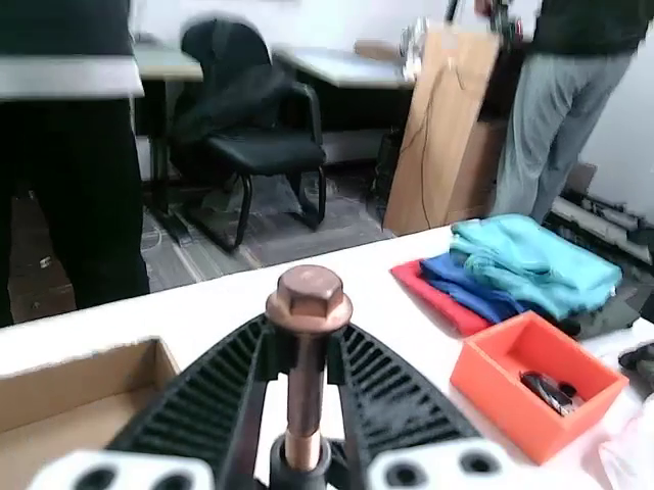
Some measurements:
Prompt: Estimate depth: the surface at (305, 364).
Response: 12.7 centimetres

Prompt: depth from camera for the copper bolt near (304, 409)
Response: 13.9 centimetres

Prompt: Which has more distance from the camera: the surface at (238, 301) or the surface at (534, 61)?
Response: The surface at (534, 61)

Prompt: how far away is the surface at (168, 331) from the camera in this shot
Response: 44.8 centimetres

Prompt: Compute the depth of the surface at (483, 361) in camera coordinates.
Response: 40.0 centimetres

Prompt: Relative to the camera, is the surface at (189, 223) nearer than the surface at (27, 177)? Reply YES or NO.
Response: NO

